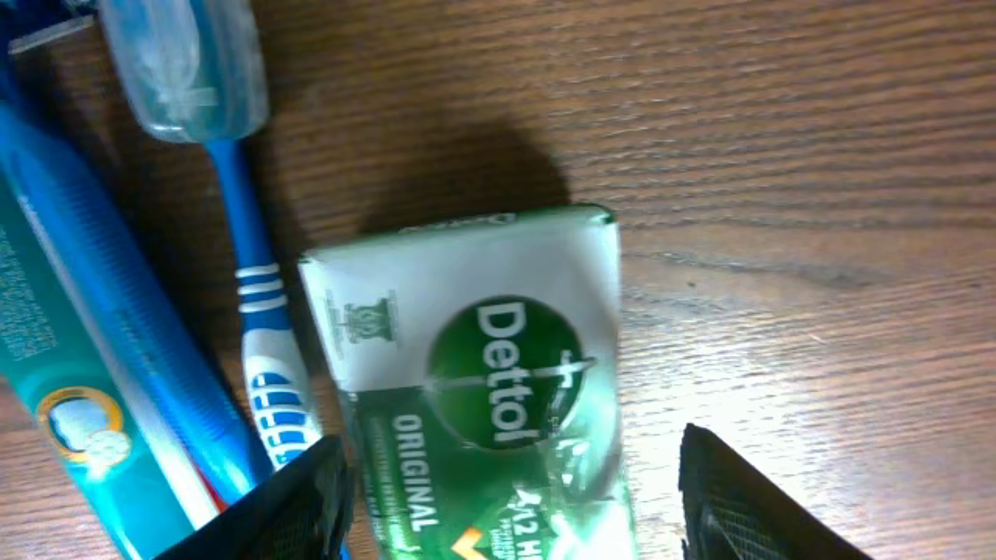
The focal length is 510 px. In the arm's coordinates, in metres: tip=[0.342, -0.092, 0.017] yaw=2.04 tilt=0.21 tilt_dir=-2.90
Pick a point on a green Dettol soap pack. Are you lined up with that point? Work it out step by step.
Green Dettol soap pack: at (438, 374)
Going straight down, the gripper lands at: (492, 463)
Gap right in the picture ≈ -0.010 m
Gap up in the picture ≈ 0.021 m
Picture right, in the arm's axes = (cos(yaw), sin(yaw)) = (cos(2.04), sin(2.04)) = (-0.452, 0.892)
Picture up, in the arm's axes = (-sin(yaw), cos(yaw)) = (-0.892, -0.452)
Move = gap right × picture right + gap up × picture up = -0.010 × (-0.452, 0.892) + 0.021 × (-0.892, -0.452) = (-0.014, -0.018) m
Target = tip + move = (0.342, -0.092) + (-0.014, -0.018) = (0.328, -0.110) m
Distance to move = √((-0.014)² + (-0.018)²) = 0.023 m
Lined up (within 0.02 m)? 0.023 ≥ 0.02, so no
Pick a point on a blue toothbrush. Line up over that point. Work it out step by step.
Blue toothbrush: at (184, 41)
Going straight down, the gripper lands at: (492, 463)
Gap right in the picture ≈ -0.053 m
Gap up in the picture ≈ 0.075 m
Picture right, in the arm's axes = (cos(yaw), sin(yaw)) = (cos(2.04), sin(2.04)) = (-0.452, 0.892)
Picture up, in the arm's axes = (-sin(yaw), cos(yaw)) = (-0.892, -0.452)
Move = gap right × picture right + gap up × picture up = -0.053 × (-0.452, 0.892) + 0.075 × (-0.892, -0.452) = (-0.043, -0.081) m
Target = tip + move = (0.342, -0.092) + (-0.043, -0.081) = (0.299, -0.173) m
Distance to move = √((-0.043)² + (-0.081)²) = 0.092 m
Lined up already (within 0.02 m)? 0.092 ≥ 0.02, so no
